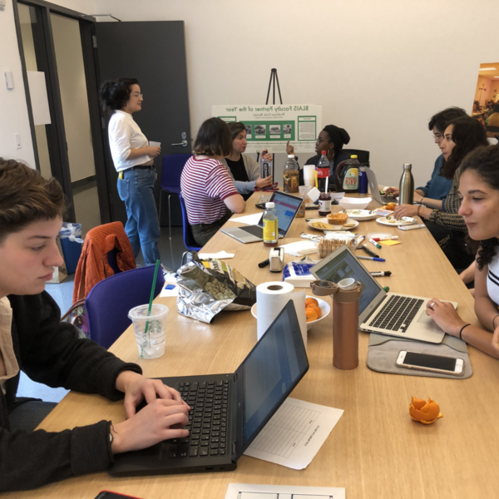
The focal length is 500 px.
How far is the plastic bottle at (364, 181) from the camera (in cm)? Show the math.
Opposite edges: (363, 166), (363, 194)
Actual span ≈ 20.8 cm
Span in the image = 194 - 166 = 28 px
Distance from the camera = focal length * actual span / span in the image = 500 * 20.8 / 28 = 371.4 cm
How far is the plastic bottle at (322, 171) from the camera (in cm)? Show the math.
Opposite edges: (324, 150), (321, 192)
Actual span ≈ 31.3 cm
Span in the image = sqrt((324 - 321)^2 + (192 - 150)^2) = 42 px
Distance from the camera = focal length * actual span / span in the image = 500 * 31.3 / 42 = 372.6 cm
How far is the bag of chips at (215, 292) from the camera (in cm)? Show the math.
Opposite edges: (178, 286), (255, 286)
Actual span ≈ 23.9 cm
Span in the image = 255 - 178 = 77 px
Distance from the camera = focal length * actual span / span in the image = 500 * 23.9 / 77 = 155.2 cm
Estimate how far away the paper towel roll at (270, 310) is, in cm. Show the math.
Opposite edges: (304, 289), (304, 346)
Actual span ≈ 14.2 cm
Span in the image = 346 - 289 = 57 px
Distance from the camera = focal length * actual span / span in the image = 500 * 14.2 / 57 = 124.6 cm
